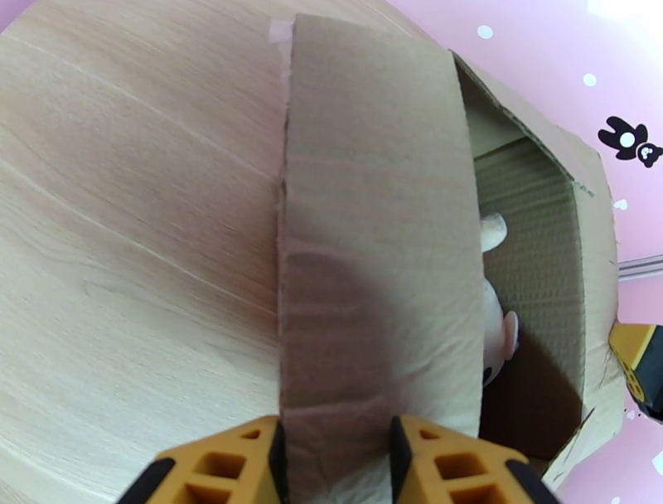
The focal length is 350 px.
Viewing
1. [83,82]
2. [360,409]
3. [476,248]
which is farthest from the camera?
[83,82]

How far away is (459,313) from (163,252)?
0.607 ft

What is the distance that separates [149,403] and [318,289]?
0.175 metres

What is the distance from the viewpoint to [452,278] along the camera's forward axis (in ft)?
0.333

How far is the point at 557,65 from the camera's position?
1.173ft

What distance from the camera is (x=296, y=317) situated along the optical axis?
8.4 cm

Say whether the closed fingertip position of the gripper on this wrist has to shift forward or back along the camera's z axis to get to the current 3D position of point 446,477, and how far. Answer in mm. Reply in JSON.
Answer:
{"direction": "back", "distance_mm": 20}

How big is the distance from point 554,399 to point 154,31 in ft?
1.344

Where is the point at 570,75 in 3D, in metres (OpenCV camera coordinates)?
(0.346, -0.267, 0.361)

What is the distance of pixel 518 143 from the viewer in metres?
0.194

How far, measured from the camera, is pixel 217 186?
0.762 feet

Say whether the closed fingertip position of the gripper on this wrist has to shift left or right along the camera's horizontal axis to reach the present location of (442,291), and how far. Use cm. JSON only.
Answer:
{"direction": "right", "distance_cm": 2.9}

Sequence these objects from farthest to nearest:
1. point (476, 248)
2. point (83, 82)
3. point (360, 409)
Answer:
1. point (83, 82)
2. point (476, 248)
3. point (360, 409)

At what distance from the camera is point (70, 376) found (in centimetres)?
15.9

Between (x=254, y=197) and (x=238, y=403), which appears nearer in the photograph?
(x=238, y=403)

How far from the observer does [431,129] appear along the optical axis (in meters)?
0.106

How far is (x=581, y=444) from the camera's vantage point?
15.0 cm

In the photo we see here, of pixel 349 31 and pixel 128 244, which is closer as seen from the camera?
pixel 349 31

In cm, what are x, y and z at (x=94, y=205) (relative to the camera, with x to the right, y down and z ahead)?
(-15.9, -3.4, 18.4)

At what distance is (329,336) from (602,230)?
21.6 centimetres

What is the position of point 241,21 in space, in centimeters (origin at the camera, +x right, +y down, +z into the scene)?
(-8.8, -22.0, 25.8)

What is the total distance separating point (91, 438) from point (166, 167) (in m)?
0.195

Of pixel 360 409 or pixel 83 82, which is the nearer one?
pixel 360 409

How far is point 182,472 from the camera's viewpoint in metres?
0.056

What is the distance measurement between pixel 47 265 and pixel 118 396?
0.097m

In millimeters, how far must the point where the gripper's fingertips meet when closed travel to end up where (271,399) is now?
156

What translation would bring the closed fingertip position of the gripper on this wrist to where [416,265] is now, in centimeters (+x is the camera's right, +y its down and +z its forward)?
(2.1, -4.6, 0.7)
